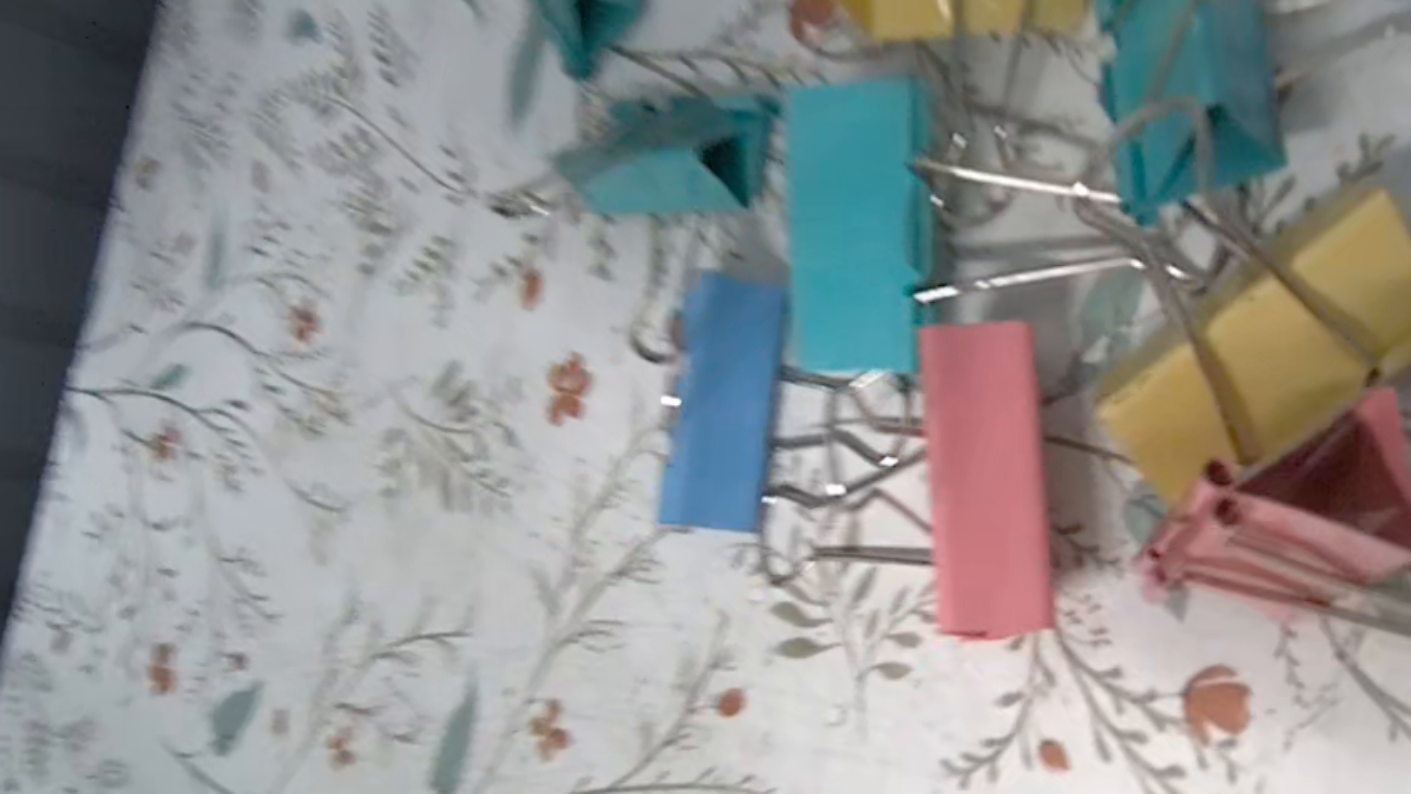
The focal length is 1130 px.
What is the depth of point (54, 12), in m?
0.447
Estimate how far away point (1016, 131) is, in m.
0.221
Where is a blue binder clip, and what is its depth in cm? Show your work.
Location: (862, 216)
Edges: (790, 230), (935, 225)
Size in pixels = √((935 - 790)² + (230 - 225)²) = 145 px
Actual size ≈ 2.9 cm
Distance = focal length × actual size / size in pixels = 1130 × 2.9 / 145 = 22.6 cm
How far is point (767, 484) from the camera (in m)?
0.246
